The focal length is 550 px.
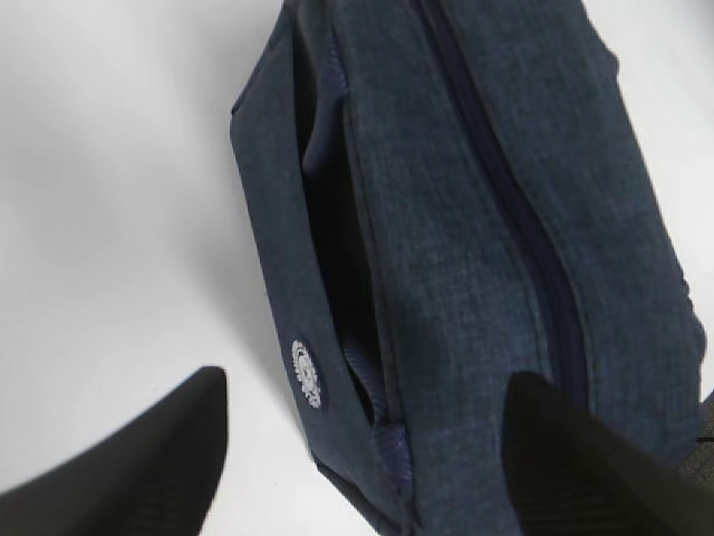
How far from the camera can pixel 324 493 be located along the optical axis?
31.8 cm

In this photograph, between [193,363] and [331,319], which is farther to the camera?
[193,363]

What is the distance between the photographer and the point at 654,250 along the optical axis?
0.149 metres

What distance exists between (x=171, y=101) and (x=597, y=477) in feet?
0.997

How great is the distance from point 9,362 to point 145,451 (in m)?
0.259

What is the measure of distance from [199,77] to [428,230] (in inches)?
9.52

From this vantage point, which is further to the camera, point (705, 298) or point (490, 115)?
point (705, 298)

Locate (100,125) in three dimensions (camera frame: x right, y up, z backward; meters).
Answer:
(-0.143, 0.070, -0.310)

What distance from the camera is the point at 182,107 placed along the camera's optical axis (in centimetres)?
32.0

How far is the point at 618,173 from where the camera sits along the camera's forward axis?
0.152m

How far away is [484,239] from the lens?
5.36 inches

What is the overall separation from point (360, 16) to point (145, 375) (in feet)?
0.765

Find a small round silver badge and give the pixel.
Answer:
(306, 374)

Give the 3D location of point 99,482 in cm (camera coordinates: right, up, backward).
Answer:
(-3.3, -3.0, -7.2)

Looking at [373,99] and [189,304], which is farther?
[189,304]

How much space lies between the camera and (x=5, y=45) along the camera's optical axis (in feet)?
0.997

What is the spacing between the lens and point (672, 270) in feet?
0.493

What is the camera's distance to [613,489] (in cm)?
7.4

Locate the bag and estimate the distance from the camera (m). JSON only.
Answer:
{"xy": [469, 211], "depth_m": 0.138}
